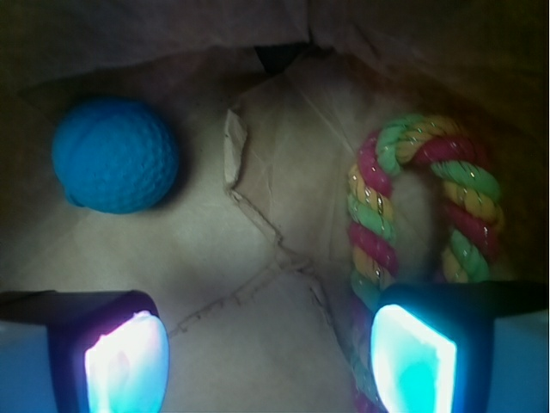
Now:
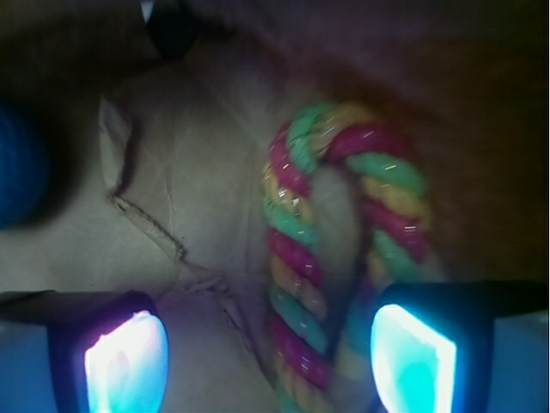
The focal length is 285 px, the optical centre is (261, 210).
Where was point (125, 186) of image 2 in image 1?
[239, 181]
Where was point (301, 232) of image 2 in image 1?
[383, 228]
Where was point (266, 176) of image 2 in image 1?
[354, 177]
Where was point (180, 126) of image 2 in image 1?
[280, 132]
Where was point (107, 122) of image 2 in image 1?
[230, 129]
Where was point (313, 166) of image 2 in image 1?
[398, 170]
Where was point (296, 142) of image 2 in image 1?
[385, 149]
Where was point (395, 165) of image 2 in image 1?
[475, 173]
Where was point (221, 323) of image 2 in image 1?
[306, 300]
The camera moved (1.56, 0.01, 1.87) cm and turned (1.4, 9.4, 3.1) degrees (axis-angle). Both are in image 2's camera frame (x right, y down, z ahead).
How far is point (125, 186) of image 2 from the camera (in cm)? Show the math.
Match in image 1: (239, 181)
Lens distortion: small
Corrected for the turn = (239, 181) rotated by (-1.4, -9.4, -3.1) degrees = (190, 190)
Shift in x = 190 - 125 = 65 px
Pixels from centre = 190 - 261 = -71 px
Depth = (focal length * move right - pixels from centre * move ahead) / shift = (285 * 1.56 - (-71) * 1.87) / 65 = (444.6 - (-132.77)) / 65 = 577.37 / 65 = 8.9 cm
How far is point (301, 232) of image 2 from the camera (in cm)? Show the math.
Match in image 1: (383, 228)
Lens distortion: small
Corrected for the turn = (383, 228) rotated by (-1.4, -9.4, -3.1) degrees = (332, 229)
Shift in x = 332 - 301 = 31 px
Pixels from centre = 332 - 261 = 71 px
Depth = (focal length * move right - pixels from centre * move ahead) / shift = (285 * 1.56 - 71 * 1.87) / 31 = (444.6 - 132.77) / 31 = 311.83 / 31 = 10.1 cm
